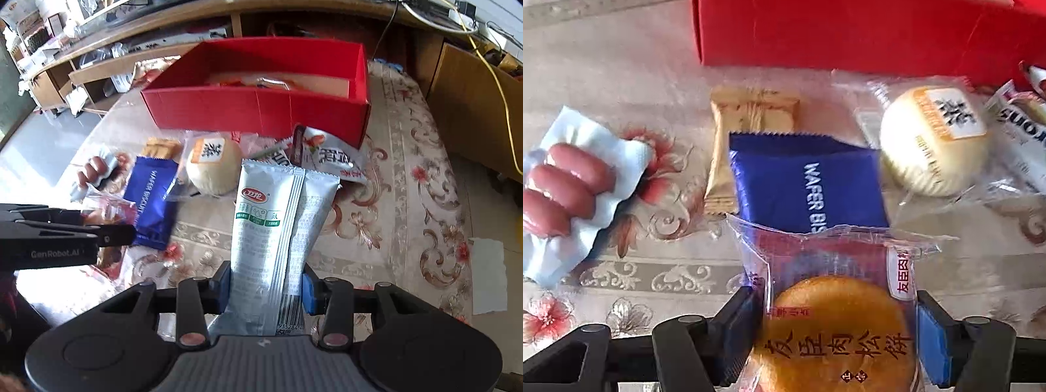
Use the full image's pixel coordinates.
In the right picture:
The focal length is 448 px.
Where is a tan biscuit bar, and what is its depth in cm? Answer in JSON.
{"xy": [749, 129], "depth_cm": 23.1}
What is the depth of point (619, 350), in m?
0.084
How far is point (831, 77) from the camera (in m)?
0.280
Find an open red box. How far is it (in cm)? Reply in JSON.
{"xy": [898, 21], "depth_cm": 24.9}
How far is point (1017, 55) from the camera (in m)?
0.272
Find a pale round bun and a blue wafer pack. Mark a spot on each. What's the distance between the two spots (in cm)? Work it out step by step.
Pale round bun: at (933, 140), depth ≈ 21.4 cm
Blue wafer pack: at (808, 182), depth ≈ 21.2 cm
Gap across the image ≈ 6.4 cm
Depth gap = 21.4 - 21.2 = 0.2 cm
Straight-line distance = √(gap across the image² + depth gap²) = √(6.4² + 0.2²) = 6.4 cm
